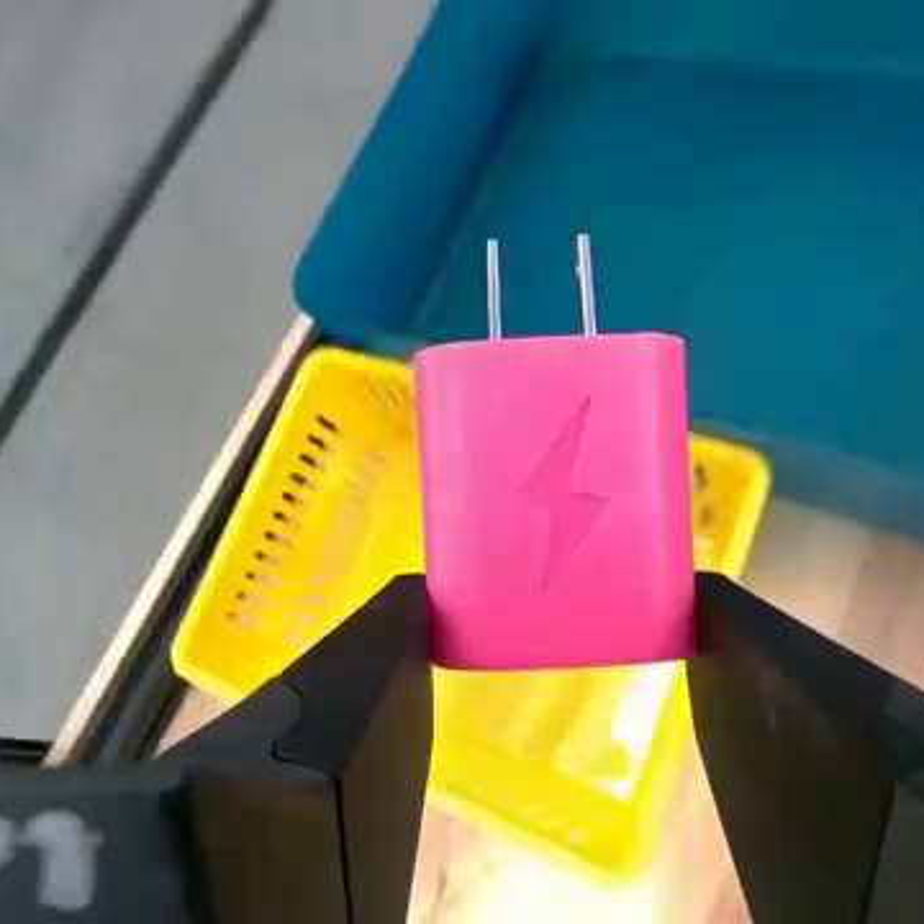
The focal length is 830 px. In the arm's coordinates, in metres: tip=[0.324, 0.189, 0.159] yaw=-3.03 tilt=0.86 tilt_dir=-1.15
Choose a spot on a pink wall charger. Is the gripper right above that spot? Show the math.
Pink wall charger: at (550, 488)
Where the gripper would land: (569, 614)
Error right in the image: about 0.003 m
Error up in the image: about 0.010 m
Image right, in the arm's axes = (cos(yaw), sin(yaw)) = (cos(-3.03), sin(-3.03)) = (-0.994, -0.111)
Image up, in the arm's axes = (-sin(yaw), cos(yaw)) = (0.111, -0.994)
Move = error right * image right + error up * image up = 0.003 * (-0.994, -0.111) + 0.010 * (0.111, -0.994) = (-0.002, -0.010) m
Target = tip + move = (0.324, 0.189) + (-0.002, -0.010) = (0.322, 0.179) m
Length of the move = sqrt((-0.002)^2 + (-0.010)^2) = 0.010 m
Lined up (within 0.02 m)? 0.010 < 0.02, so yes
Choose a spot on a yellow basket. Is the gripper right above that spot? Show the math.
Yellow basket: at (309, 578)
Where the gripper would land: (569, 614)
Error right in the image: about -0.126 m
Error up in the image: about 0.062 m
Image right, in the arm's axes = (cos(yaw), sin(yaw)) = (cos(-3.03), sin(-3.03)) = (-0.994, -0.111)
Image up, in the arm's axes = (-sin(yaw), cos(yaw)) = (0.111, -0.994)
Move = error right * image right + error up * image up = -0.126 * (-0.994, -0.111) + 0.062 * (0.111, -0.994) = (0.132, -0.048) m
Target = tip + move = (0.324, 0.189) + (0.132, -0.048) = (0.456, 0.141) m
Length of the move = sqrt(0.132^2 + (-0.048)^2) = 0.140 m
Lined up (within 0.02 m)? 0.140 >= 0.02, so no
